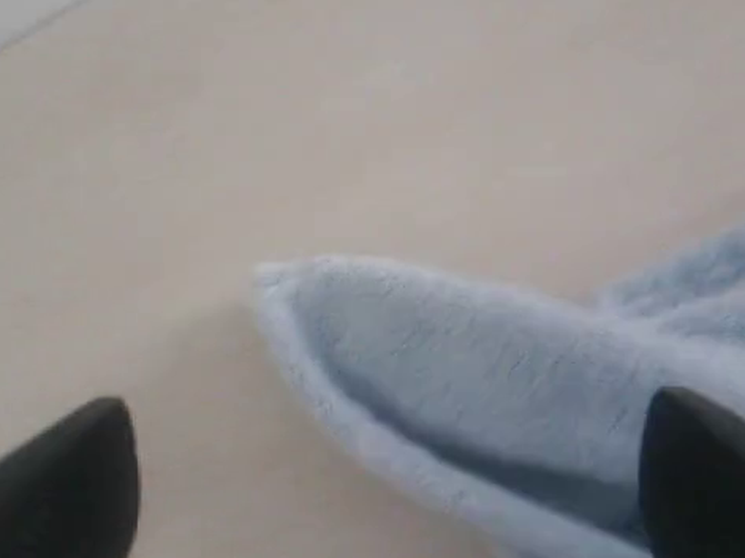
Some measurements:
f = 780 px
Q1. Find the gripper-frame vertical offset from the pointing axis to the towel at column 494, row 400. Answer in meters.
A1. 0.045 meters down

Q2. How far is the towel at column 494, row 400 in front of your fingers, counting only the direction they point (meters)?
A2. 0.105 meters

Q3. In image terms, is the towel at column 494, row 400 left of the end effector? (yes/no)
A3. no

